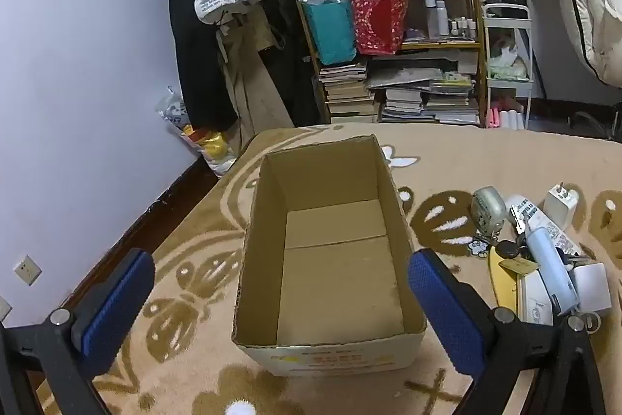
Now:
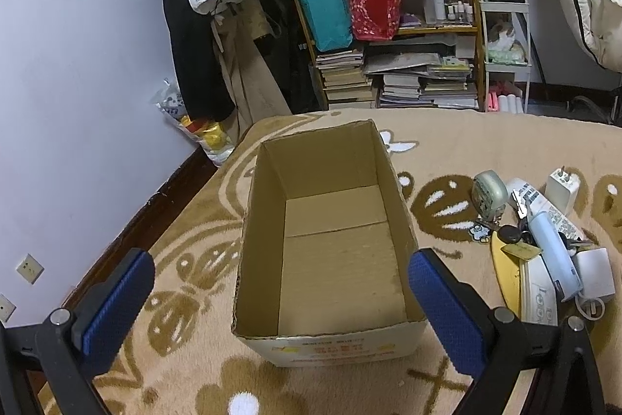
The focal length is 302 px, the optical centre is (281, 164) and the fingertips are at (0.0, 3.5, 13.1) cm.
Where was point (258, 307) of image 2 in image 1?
[257, 317]
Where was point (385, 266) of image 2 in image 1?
[384, 279]
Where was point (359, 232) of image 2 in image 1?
[359, 245]
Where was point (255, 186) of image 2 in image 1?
[257, 197]
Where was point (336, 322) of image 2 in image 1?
[334, 333]
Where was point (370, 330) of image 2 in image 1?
[369, 341]
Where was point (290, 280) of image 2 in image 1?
[289, 290]
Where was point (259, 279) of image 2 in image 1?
[259, 288]
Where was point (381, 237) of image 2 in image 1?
[381, 250]
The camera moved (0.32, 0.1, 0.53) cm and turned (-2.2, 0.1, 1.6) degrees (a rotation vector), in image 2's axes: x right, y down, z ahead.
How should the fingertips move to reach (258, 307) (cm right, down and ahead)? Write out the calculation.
Match in image 1: (257, 317)
Lens distortion: too large to triangulate
Depth ≈ 25.4 cm
Right of the camera ≈ -2.2 cm
Down from the camera ≈ 13.2 cm
From the fingertips = (right, down, depth) - fingertips = (-2.2, 13.2, 25.4) - (0.0, 3.5, 13.1) = (-2.2, 9.7, 12.3) cm
Would closing now pinch that exact spot? no
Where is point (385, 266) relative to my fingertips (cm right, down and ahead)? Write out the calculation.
Match in image 1: (384, 279)
Lens distortion: too large to triangulate
Depth ≈ 31.1 cm
Right of the camera ≈ 11.7 cm
Down from the camera ≈ 11.5 cm
From the fingertips = (right, down, depth) - fingertips = (11.7, 11.5, 31.1) - (0.0, 3.5, 13.1) = (11.7, 8.0, 18.0) cm
Would closing now pinch that exact spot? no
